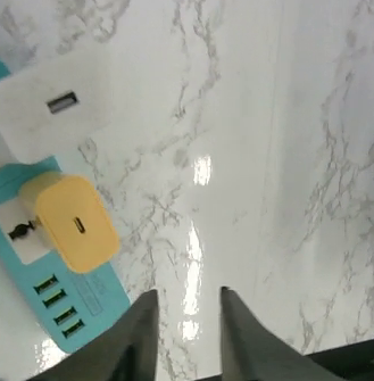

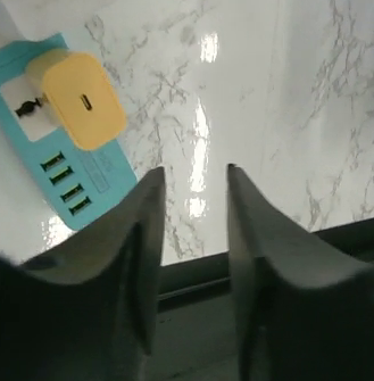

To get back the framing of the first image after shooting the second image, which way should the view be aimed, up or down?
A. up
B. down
A
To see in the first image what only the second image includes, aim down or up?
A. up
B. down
B
